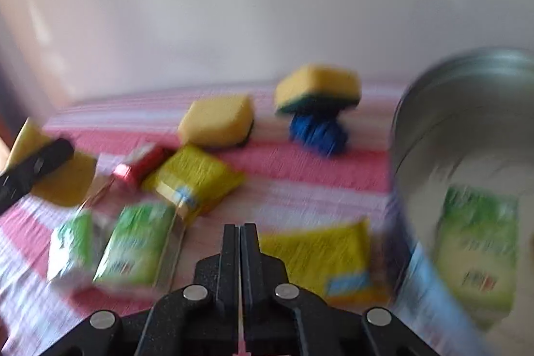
Query: If the items were listed from top to bottom as they appear in the image, would the yellow snack packet at (x=194, y=179) come before the yellow sponge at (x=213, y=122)?
Result: no
Query: If the image is revealed gradually from the bottom up, which of the yellow sponge or the yellow snack packet at (x=194, y=179) appears first?
Result: the yellow snack packet
